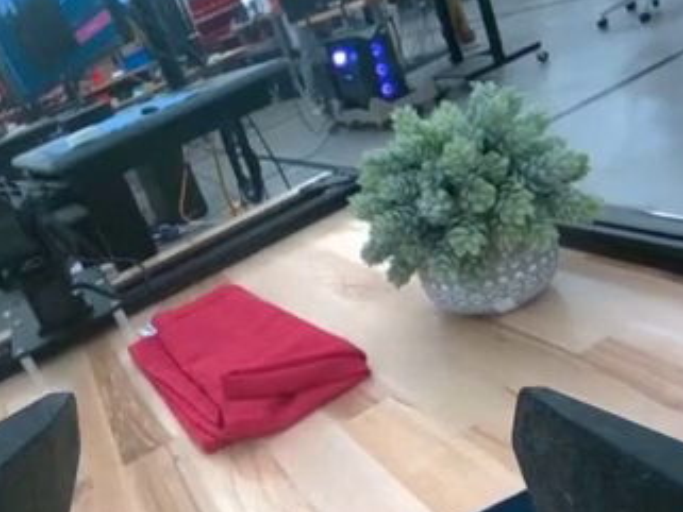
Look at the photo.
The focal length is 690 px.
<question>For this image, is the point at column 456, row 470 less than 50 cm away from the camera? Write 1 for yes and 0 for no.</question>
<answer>1</answer>
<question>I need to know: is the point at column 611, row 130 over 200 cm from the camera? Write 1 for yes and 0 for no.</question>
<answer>1</answer>
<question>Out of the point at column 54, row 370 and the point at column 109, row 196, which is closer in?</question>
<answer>The point at column 54, row 370 is nearer.</answer>
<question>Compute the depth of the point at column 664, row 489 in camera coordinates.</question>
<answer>Roughly 7.9 cm.</answer>
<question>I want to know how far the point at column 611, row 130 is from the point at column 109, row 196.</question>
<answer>My estimate is 265.4 cm.</answer>
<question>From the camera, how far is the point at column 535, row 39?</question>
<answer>The point at column 535, row 39 sits about 532.5 cm away.</answer>
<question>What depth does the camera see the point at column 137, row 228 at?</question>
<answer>Looks like 117.2 cm.</answer>
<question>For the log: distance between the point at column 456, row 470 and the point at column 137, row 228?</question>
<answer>Straight line: 92.4 cm.</answer>
